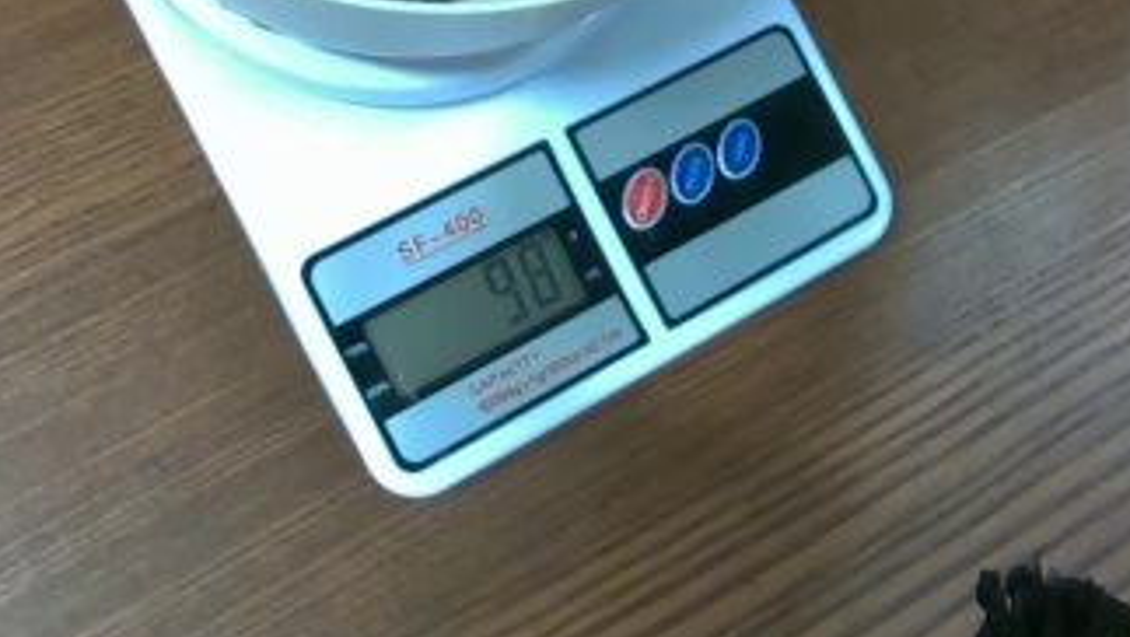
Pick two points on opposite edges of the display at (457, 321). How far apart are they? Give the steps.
True span ≈ 5.2 cm
Edges: (381, 364), (571, 259)
Apparent span = √((571 - 381)² + (364 - 259)²) = 217 px
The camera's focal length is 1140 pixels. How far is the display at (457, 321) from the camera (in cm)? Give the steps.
Distance from the camera = focal length × true span / apparent span = 1140 × 5.2 / 217 = 27.3 cm
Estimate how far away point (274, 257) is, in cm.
26.2
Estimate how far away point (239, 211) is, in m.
0.263
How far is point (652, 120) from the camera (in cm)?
28.5
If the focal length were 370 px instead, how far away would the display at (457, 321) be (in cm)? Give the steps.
Distance from the camera = focal length × true span / apparent span = 370 × 5.2 / 217 = 8.9 cm
